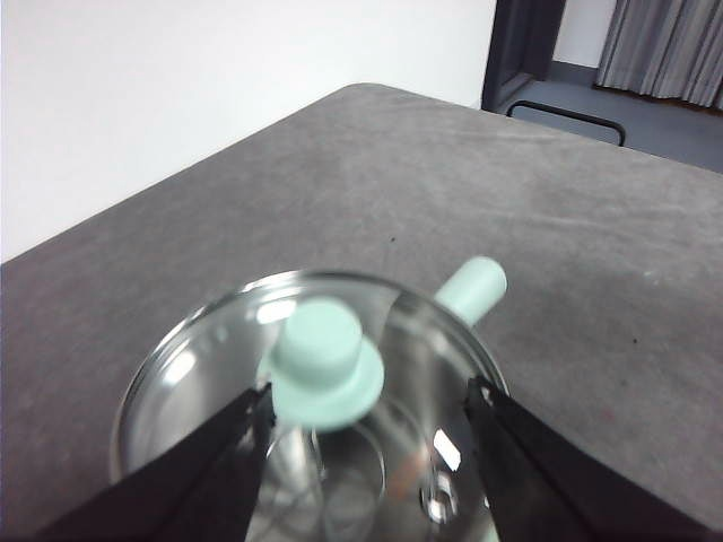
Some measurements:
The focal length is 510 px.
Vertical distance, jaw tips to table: 22 cm
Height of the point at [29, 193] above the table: 5 cm
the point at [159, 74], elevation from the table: 11 cm
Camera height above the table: 32 cm
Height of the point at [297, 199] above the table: 0 cm
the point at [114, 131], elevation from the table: 8 cm
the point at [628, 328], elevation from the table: 0 cm
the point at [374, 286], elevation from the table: 14 cm
